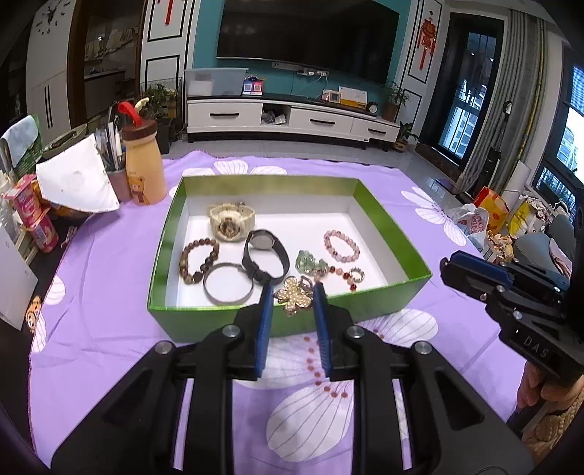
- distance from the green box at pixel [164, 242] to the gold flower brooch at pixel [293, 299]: 0.152 m.
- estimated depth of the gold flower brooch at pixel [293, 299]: 0.121 m.
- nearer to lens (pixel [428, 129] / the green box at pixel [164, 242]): The green box at pixel [164, 242].
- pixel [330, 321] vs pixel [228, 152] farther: Pixel [228, 152].
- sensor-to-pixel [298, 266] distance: 0.287 m.
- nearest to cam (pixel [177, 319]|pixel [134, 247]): Pixel [177, 319].
